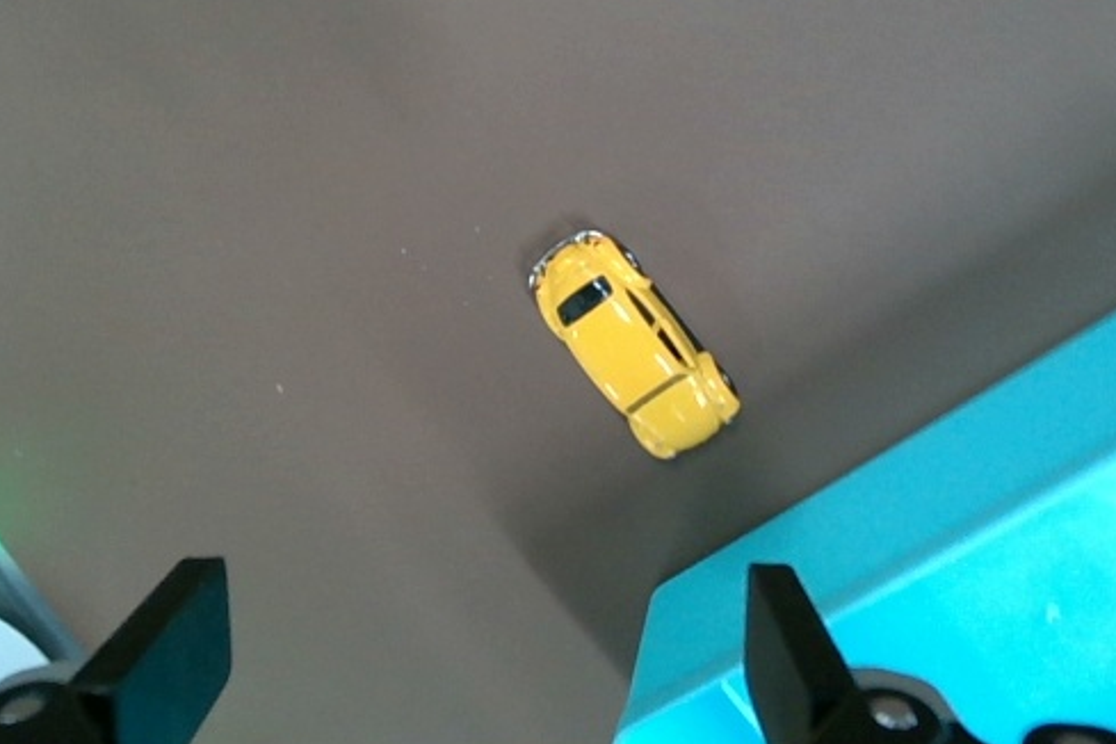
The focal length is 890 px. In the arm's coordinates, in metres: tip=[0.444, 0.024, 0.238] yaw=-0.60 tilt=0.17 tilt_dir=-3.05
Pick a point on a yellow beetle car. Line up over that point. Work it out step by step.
Yellow beetle car: at (601, 302)
Where the gripper would land: (588, 294)
Offset right in the image ≈ 0.006 m
Offset up in the image ≈ -0.003 m
Image right, in the arm's axes = (cos(yaw), sin(yaw)) = (cos(-0.60), sin(-0.60)) = (0.825, -0.565)
Image up, in the arm's axes = (-sin(yaw), cos(yaw)) = (0.565, 0.825)
Move = offset right × image right + offset up × image up = 0.006 × (0.825, -0.565) + (-0.003) × (0.565, 0.825) = (0.003, -0.006) m
Target = tip + move = (0.444, 0.024) + (0.003, -0.006) = (0.447, 0.018) m
Distance to move = √(0.003² + (-0.006)²) = 0.007 m
Lined up before moving (within 0.02 m)? 0.007 < 0.02, so yes
